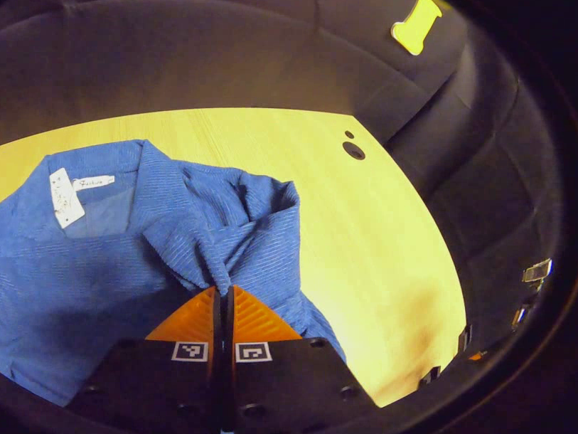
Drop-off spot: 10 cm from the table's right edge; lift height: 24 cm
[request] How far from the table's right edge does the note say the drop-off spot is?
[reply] The note says the drop-off spot is 10 cm from the table's right edge.
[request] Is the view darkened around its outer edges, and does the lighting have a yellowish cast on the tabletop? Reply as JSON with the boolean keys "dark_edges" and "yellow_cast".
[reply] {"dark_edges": true, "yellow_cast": true}
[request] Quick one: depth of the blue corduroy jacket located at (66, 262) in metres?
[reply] 0.125 m.
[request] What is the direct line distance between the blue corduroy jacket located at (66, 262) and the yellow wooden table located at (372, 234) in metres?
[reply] 0.403 m.
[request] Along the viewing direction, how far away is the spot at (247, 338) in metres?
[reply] 0.087 m.
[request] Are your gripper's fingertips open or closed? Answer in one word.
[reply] Closed
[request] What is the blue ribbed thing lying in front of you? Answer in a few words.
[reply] A corduroy garment
